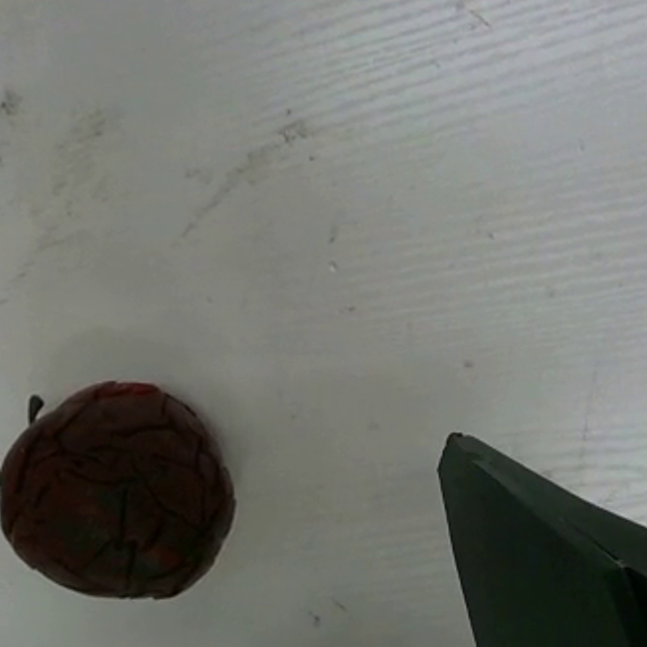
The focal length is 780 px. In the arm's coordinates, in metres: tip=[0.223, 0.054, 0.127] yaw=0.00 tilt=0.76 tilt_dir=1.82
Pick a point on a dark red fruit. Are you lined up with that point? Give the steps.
Dark red fruit: pixel (116, 491)
Where the gripper would land, going straight down: (306, 369)
Offset right in the picture ≈ -0.044 m
Offset up in the picture ≈ -0.026 m
Picture right, in the arm's axes = (cos(yaw), sin(yaw)) = (cos(0.00), sin(0.00)) = (1.000, 0.000)
Picture up, in the arm's axes = (-sin(yaw), cos(yaw)) = (0.000, 1.000)
Move = offset right × picture right + offset up × picture up = -0.044 × (1.000, 0.000) + (-0.026) × (0.000, 1.000) = (-0.044, -0.026) m
New position = tip + move = (0.223, 0.054) + (-0.044, -0.026) = (0.179, 0.028) m
Length of the move = √((-0.044)² + (-0.026)²) = 0.051 m
Lined up (within 0.02 m)? 0.051 ≥ 0.02, so no
